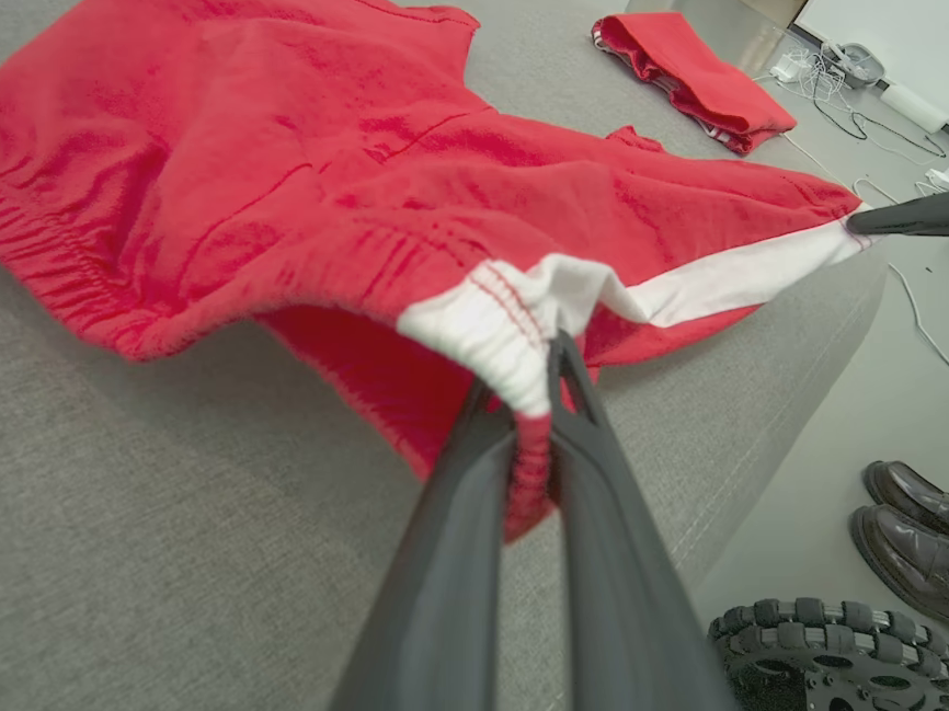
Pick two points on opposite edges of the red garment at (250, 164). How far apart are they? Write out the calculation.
Physical size ≈ 25.6 cm
Opposite edges: (13, 55), (657, 353)
Size in pixels = √((657 - 13)² + (353 - 55)²) = 710 px
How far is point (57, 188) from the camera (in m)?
0.153
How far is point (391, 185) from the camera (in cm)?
20.2
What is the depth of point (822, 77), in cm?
281.5
